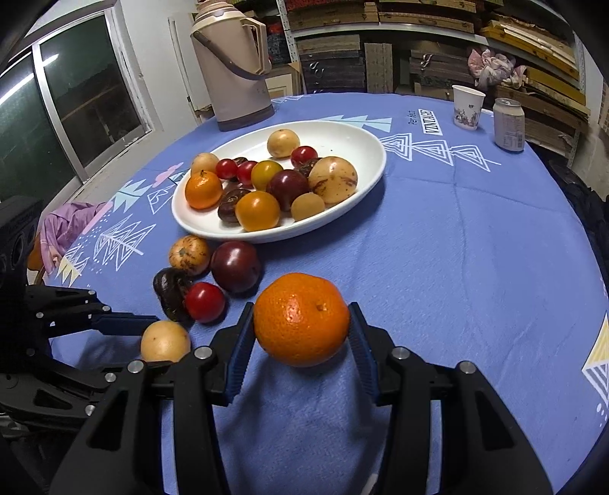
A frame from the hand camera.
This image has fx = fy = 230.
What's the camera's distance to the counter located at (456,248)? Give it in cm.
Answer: 16.9 centimetres.
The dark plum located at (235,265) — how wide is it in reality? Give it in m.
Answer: 0.040 metres.
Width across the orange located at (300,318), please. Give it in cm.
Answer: 4.5 centimetres.
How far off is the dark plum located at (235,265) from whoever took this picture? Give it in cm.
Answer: 16.2 centimetres.
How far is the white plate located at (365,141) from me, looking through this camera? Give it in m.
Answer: 0.266 metres.
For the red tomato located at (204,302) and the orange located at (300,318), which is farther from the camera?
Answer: The red tomato.
